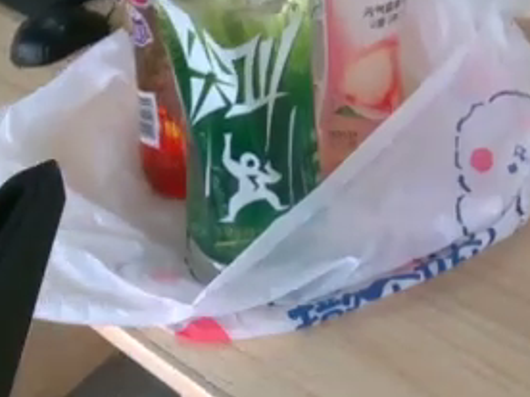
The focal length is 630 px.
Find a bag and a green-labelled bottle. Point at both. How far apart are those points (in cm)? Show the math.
Bag: at (479, 186), depth ≈ 28.8 cm
Green-labelled bottle: at (229, 91), depth ≈ 23.7 cm
Gap across the image ≈ 11.7 cm
Depth gap = 28.8 − 23.7 = 5.1 cm
Total distance = √(gap across the image² + depth gap²) = √(11.7² + 5.1²) = 12.8 cm
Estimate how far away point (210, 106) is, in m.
0.245
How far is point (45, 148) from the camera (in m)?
0.352
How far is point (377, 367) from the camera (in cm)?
27.6
